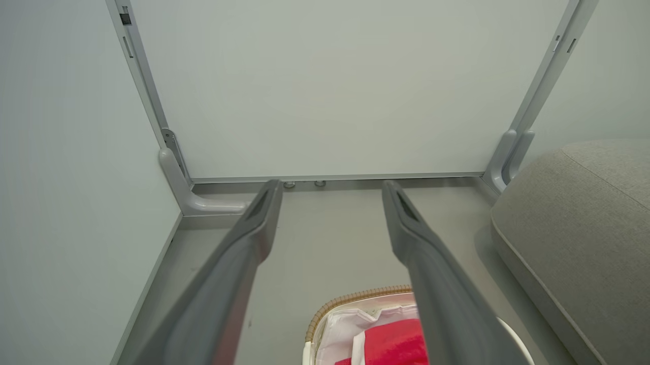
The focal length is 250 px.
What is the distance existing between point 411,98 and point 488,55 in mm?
209

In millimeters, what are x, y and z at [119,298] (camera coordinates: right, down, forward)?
(-333, 201, 381)

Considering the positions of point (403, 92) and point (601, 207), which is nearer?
point (601, 207)

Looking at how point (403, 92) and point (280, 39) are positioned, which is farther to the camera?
point (403, 92)

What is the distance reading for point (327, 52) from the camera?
1.825ft

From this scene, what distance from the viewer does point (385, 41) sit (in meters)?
0.557

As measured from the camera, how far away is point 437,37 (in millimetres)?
564

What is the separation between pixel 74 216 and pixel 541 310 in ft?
2.688

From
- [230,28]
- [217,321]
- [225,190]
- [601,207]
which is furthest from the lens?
[225,190]

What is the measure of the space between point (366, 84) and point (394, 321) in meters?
0.514

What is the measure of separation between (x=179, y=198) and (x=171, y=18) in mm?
386

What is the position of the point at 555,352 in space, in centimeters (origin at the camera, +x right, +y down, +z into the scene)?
(46.6, 36.2, 46.5)

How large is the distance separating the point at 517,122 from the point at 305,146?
25.16 inches

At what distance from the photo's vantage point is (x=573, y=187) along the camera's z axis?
0.421 metres

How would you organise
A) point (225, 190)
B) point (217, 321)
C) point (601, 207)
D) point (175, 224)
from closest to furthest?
point (217, 321)
point (601, 207)
point (175, 224)
point (225, 190)

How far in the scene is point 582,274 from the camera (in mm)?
389

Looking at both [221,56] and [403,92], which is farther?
[403,92]

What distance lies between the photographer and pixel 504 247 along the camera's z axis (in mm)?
558

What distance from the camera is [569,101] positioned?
70.1cm

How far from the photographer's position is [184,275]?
0.566 m

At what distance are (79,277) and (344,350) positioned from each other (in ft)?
1.301

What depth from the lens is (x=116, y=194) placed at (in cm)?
38.5

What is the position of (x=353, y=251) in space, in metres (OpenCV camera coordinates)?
(0.073, 0.202, 0.645)
